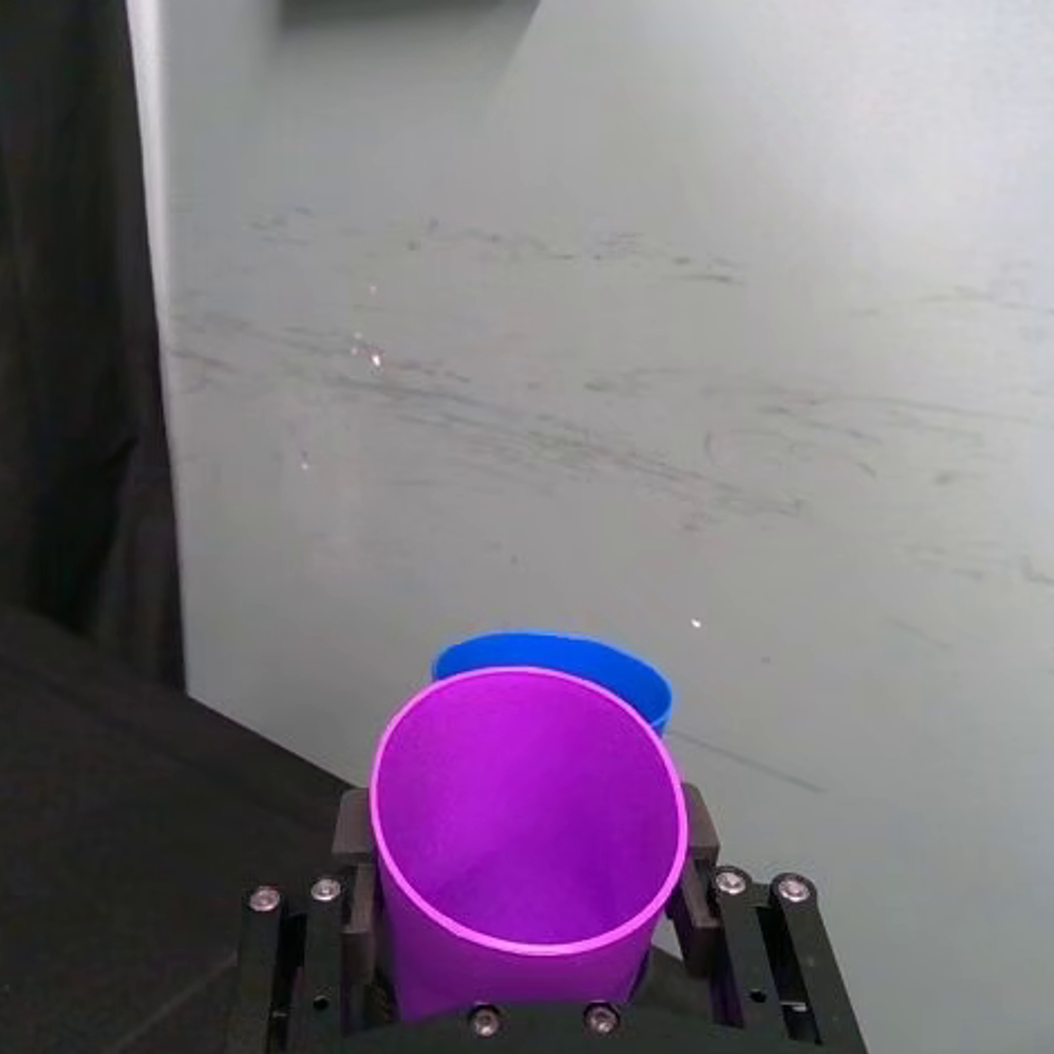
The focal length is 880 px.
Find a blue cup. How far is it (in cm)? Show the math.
Position in the image: (629, 667)
Endpoints: (456, 644), (671, 698)
Size in pixels = sqrt((671 - 456)^2 + (698 - 644)^2) = 222 px
True size ≈ 6.1 cm
Distance from the camera = focal length * true size / size in pixels = 880 * 6.1 / 222 = 24.2 cm
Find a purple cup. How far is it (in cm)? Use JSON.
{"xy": [524, 835], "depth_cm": 17.6}
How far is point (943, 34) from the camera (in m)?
0.47
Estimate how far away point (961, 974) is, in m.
0.57
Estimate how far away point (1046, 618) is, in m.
0.50
